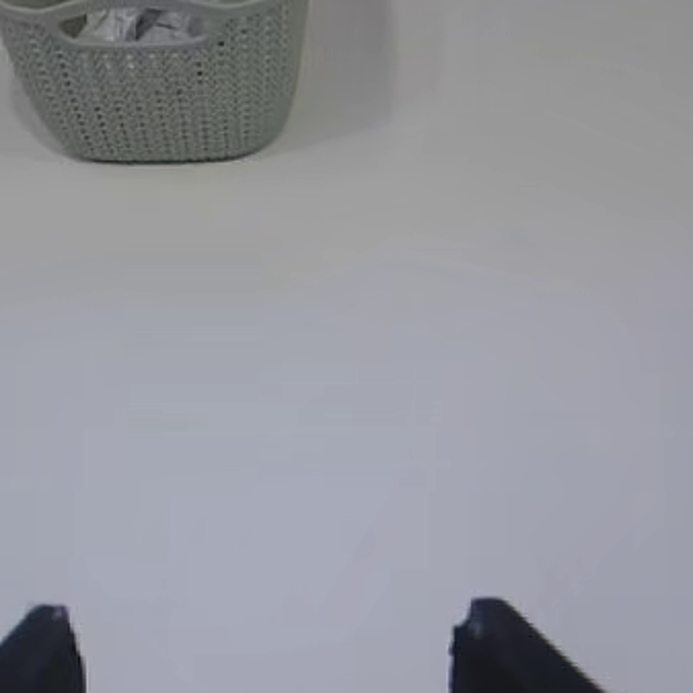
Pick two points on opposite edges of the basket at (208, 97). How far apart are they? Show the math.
Real size ~ 14.0 cm
Opposite edges: (13, 63), (299, 63)
Apparent size = 299 - 13 = 286 px
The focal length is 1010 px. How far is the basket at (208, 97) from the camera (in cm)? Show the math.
Depth = focal length * real size / apparent size = 1010 * 14.0 / 286 = 49.4 cm
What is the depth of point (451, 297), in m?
0.460
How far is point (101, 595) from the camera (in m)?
0.376
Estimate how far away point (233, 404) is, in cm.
42.8
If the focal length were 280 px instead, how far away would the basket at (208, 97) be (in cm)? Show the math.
Depth = focal length * real size / apparent size = 280 * 14.0 / 286 = 13.7 cm
